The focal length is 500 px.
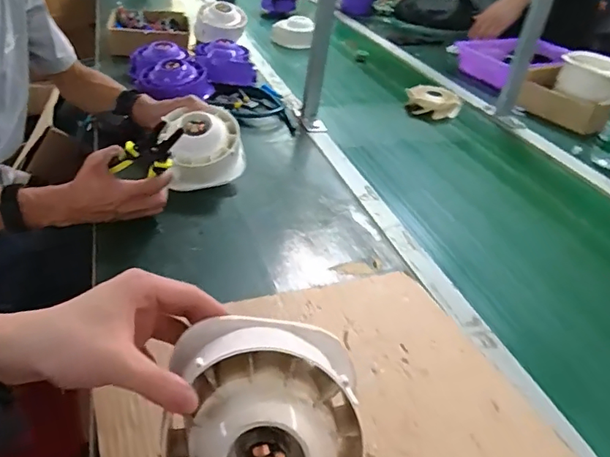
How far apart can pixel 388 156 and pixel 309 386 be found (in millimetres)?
708

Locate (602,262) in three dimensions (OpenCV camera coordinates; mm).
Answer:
(445, 46, 867)

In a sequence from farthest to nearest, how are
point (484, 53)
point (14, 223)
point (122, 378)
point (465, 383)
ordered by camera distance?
point (484, 53)
point (14, 223)
point (465, 383)
point (122, 378)

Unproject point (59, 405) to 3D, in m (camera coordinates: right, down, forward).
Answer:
(-0.529, 0.381, 1.025)

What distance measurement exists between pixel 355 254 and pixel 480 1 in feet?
4.180

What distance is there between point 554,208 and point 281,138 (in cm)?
48.1

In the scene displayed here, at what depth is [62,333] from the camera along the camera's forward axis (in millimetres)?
312

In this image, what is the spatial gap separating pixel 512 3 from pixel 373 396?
1.287 m

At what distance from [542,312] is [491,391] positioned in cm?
37.0

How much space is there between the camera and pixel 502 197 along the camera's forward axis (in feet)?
3.181

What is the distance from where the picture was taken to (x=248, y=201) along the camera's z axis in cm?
74.3

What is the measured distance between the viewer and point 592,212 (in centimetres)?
91.1

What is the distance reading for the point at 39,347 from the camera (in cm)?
30.8

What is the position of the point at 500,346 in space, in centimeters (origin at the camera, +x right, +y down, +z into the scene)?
(20.4, 12.5, 59.8)

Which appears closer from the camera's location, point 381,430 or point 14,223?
point 381,430

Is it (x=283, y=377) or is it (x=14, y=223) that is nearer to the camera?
(x=283, y=377)

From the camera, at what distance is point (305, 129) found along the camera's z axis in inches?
38.65

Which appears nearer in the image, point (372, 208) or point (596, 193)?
point (372, 208)

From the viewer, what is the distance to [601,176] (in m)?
1.002

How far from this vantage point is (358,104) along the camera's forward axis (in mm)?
1151

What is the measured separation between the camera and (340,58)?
132.7 centimetres

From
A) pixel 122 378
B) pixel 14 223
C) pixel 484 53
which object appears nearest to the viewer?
pixel 122 378

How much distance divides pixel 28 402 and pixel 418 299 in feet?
2.786
